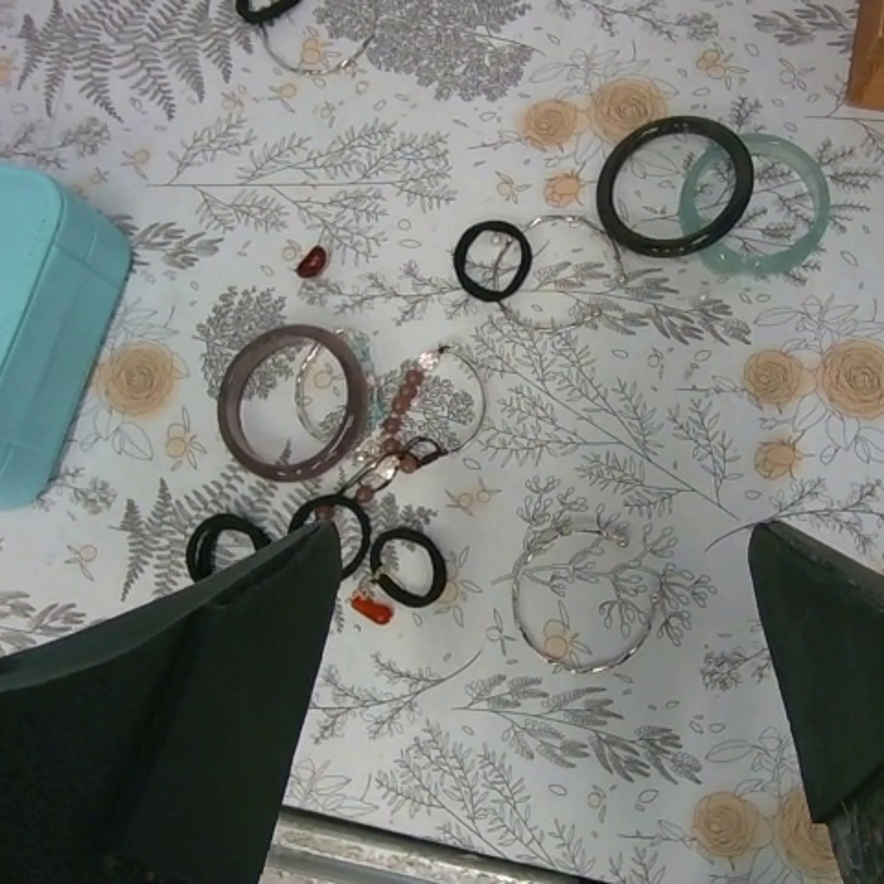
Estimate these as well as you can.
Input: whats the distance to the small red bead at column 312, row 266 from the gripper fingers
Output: 27.2 cm
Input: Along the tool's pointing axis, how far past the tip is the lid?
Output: 21.4 cm
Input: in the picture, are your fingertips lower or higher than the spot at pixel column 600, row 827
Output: higher
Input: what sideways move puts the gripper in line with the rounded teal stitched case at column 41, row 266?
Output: 23.0 cm left
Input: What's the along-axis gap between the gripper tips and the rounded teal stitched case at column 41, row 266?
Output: 18.9 cm
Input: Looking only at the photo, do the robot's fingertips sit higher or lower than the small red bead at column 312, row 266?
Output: lower
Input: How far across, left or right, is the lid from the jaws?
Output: 24.9 cm left
